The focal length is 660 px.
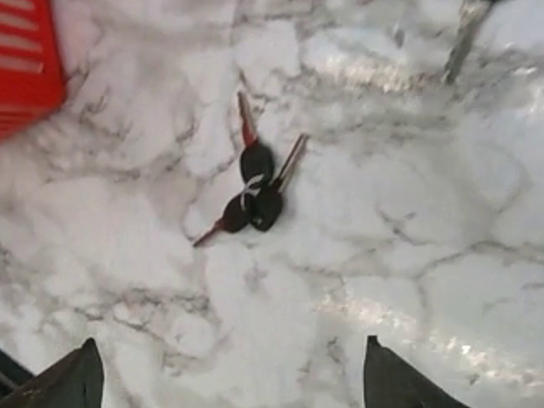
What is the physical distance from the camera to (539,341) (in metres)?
0.27

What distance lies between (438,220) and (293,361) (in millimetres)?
109

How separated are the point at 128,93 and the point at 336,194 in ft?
0.54

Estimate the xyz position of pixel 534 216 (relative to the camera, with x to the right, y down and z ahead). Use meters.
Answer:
(0.108, 0.006, 0.275)

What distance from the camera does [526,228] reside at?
27.7cm

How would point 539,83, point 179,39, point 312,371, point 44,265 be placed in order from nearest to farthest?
point 539,83 < point 312,371 < point 179,39 < point 44,265

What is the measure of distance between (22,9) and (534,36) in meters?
0.31

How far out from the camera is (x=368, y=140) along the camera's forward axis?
0.32 metres

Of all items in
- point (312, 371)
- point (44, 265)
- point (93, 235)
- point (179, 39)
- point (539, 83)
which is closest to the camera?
point (539, 83)

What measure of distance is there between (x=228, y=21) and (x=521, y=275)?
0.676 ft

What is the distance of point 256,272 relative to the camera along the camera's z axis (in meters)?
0.36

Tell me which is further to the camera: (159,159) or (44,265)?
(44,265)

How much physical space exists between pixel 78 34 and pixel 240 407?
0.872 feet

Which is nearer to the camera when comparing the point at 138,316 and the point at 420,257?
the point at 420,257

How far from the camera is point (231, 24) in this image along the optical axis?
0.37 meters

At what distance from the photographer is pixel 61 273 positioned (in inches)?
18.20

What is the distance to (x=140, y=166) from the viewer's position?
414 mm

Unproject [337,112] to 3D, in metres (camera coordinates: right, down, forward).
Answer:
(0.032, -0.044, 0.331)

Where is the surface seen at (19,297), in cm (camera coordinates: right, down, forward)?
(-19.3, 7.1, 49.4)

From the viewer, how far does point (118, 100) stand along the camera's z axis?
42.6cm

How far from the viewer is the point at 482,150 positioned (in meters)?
0.29

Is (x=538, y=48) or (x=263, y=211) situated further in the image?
(x=263, y=211)

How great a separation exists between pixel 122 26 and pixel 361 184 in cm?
19.8
